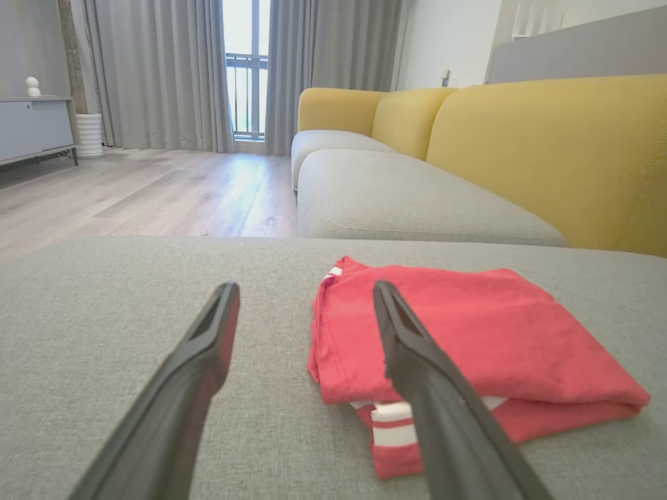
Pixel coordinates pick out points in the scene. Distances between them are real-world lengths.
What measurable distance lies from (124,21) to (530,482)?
4270 millimetres

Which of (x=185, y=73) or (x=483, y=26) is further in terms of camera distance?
(x=185, y=73)

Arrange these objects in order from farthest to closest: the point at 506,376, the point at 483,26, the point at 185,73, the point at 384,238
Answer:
1. the point at 185,73
2. the point at 483,26
3. the point at 384,238
4. the point at 506,376

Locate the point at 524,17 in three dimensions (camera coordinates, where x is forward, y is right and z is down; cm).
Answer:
(167.6, 90.0, -110.1)

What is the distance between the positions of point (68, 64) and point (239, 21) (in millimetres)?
1618

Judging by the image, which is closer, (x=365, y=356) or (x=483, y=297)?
(x=365, y=356)

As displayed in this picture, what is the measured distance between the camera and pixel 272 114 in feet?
11.684

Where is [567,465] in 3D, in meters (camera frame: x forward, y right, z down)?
(0.198, 0.138, 0.127)

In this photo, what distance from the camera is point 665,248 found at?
716 millimetres

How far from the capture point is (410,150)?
1869 millimetres

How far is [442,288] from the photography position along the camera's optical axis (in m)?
0.292

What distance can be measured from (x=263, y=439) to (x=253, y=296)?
14.8 centimetres

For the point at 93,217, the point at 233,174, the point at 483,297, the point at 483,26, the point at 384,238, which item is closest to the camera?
the point at 483,297

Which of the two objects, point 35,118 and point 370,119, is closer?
point 35,118

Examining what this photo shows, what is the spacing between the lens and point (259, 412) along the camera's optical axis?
0.204 meters

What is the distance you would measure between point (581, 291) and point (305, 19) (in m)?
3.712

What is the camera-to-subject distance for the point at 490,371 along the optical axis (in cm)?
21.1

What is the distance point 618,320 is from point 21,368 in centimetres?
50.8

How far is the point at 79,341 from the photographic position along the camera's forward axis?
0.240 m

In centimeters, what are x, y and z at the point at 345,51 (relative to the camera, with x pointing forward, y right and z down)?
(342.5, 11.4, -196.2)

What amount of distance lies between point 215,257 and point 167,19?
381.9cm

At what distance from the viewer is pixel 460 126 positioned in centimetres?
139.5

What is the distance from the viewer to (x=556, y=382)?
216 millimetres
